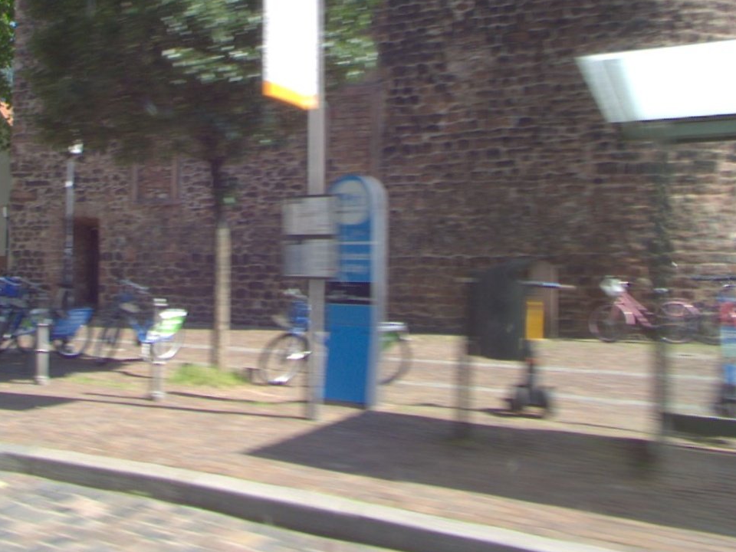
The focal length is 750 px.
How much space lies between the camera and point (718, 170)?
1503 cm

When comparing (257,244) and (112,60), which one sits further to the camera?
(257,244)

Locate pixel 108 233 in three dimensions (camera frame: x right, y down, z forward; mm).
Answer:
(-6470, -999, 18053)

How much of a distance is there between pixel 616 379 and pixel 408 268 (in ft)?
20.8

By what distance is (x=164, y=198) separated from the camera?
17.6 meters

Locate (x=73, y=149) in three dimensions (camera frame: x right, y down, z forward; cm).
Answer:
(-331, -137, 801)

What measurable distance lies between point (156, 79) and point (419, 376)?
4.95 meters

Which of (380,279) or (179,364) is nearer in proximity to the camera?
(380,279)

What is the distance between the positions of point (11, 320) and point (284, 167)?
8422 millimetres

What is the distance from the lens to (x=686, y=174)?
590 inches

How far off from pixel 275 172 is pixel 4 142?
31397mm

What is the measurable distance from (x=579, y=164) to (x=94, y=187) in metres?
11.2

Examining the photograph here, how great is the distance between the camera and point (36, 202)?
18700mm

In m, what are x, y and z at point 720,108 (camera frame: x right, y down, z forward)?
(2.39, -1.12, 5.67)

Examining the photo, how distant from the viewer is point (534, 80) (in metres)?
15.4

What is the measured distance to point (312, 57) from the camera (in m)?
6.06

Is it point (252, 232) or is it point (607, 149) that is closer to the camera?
point (607, 149)

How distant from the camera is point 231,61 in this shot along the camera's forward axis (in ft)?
23.6

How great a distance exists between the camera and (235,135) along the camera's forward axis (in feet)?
24.3

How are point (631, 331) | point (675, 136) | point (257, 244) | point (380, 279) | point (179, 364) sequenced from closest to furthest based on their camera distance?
point (675, 136) < point (380, 279) < point (179, 364) < point (631, 331) < point (257, 244)

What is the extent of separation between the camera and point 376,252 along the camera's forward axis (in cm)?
698

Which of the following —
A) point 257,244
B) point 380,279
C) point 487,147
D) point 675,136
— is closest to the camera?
point 675,136

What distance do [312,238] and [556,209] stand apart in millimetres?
10030
